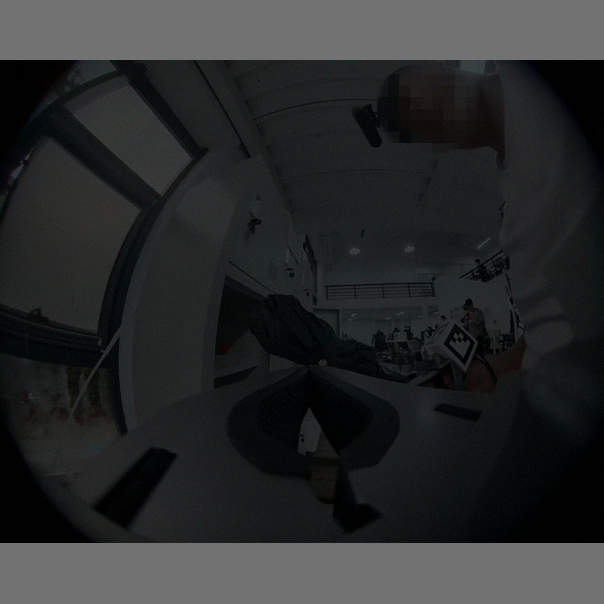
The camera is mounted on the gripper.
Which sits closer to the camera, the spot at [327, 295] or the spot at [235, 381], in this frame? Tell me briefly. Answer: The spot at [235, 381], I think.
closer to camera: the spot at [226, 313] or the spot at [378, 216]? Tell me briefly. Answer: The spot at [226, 313] is closer.
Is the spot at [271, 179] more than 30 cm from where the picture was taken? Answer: yes
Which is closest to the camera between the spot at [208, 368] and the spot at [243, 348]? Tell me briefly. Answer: The nearer one is the spot at [208, 368].
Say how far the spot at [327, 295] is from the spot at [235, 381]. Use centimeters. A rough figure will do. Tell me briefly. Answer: It's about 566 cm.
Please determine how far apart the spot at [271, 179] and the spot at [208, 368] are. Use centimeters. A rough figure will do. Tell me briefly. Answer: It's about 69 cm.
